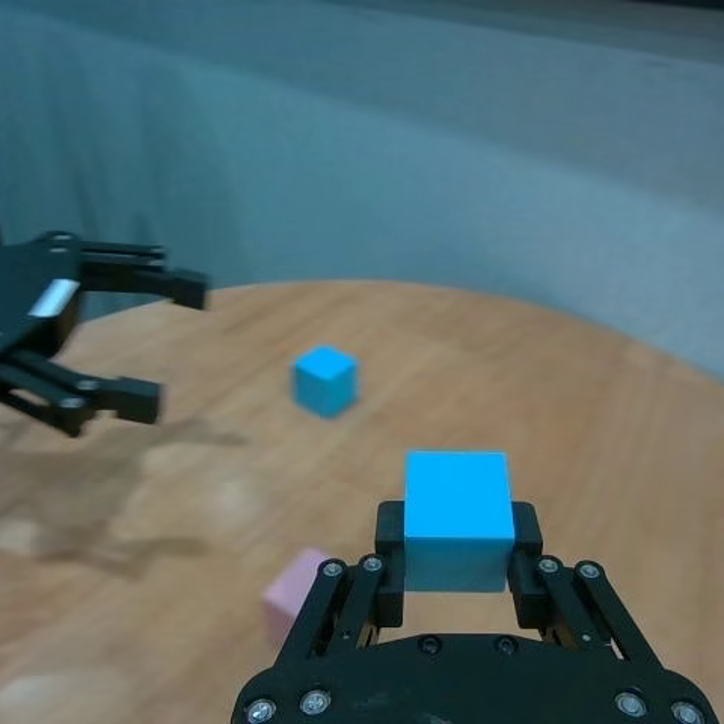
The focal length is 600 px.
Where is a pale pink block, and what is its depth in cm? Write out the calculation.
Pixel: (284, 596)
Endpoints: (266, 631), (312, 549)
Size in the image = √((312 − 266)² + (631 − 549)²) = 94 px
Physical size ≈ 3.7 cm
Distance = focal length × physical size / size in the image = 600 × 3.7 / 94 = 23.6 cm
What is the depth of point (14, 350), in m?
0.229
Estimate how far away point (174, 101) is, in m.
0.892
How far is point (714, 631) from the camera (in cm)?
26.9
